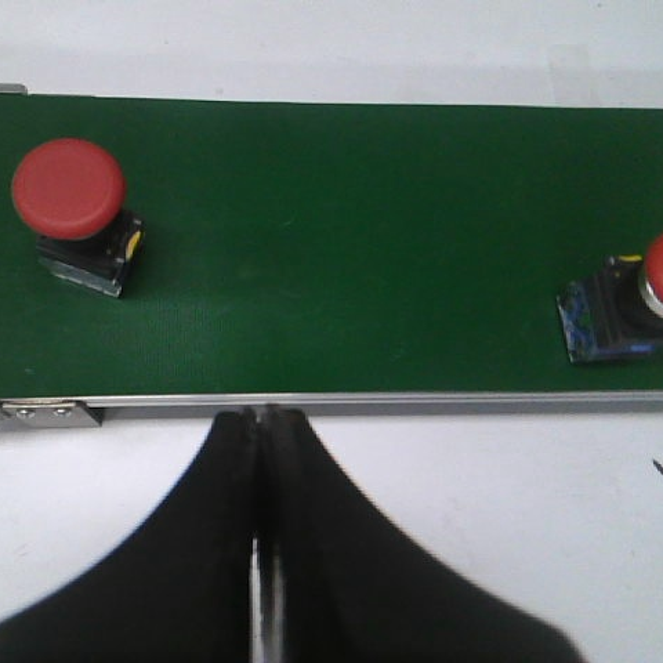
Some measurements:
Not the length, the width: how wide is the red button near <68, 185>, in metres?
It measures about 0.04 m.
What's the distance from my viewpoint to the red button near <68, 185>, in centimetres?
The red button near <68, 185> sits about 24 cm away.
